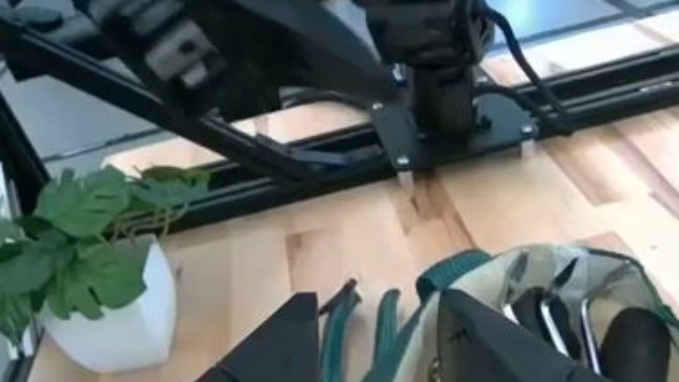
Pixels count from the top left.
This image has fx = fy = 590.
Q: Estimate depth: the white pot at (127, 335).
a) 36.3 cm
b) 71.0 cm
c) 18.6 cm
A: a)
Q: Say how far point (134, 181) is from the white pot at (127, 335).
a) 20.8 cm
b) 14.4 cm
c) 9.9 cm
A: c)
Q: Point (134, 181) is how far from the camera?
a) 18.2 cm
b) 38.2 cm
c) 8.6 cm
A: b)
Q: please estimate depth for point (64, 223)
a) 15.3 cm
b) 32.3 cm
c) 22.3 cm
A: b)
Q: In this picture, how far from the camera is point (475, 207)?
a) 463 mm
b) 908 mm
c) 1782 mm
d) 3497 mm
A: a)
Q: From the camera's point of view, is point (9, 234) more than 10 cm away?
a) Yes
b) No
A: a)
